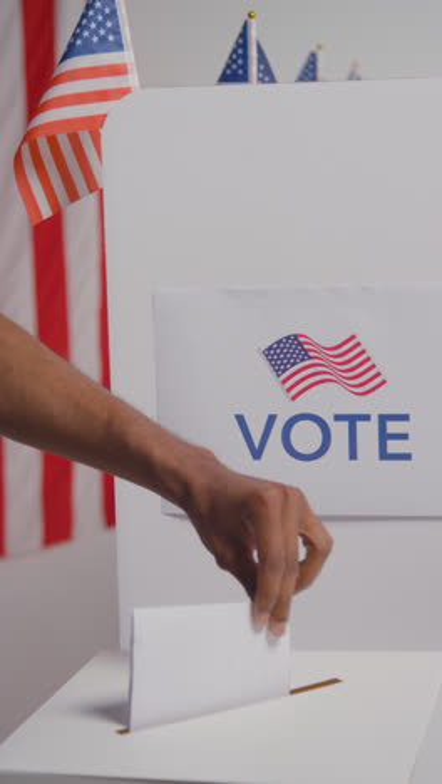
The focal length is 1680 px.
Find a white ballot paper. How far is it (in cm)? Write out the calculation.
Location: (201, 662)
Edges: (131, 672), (288, 652)
Size in the image = sqrt((288 - 131)^2 + (672 - 652)^2) = 158 px
Real size ≈ 13.0 cm
Depth = focal length * real size / size in the image = 1680 * 13.0 / 158 = 138.2 cm
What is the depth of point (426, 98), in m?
1.589
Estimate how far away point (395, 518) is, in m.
1.634
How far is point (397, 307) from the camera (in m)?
1.604
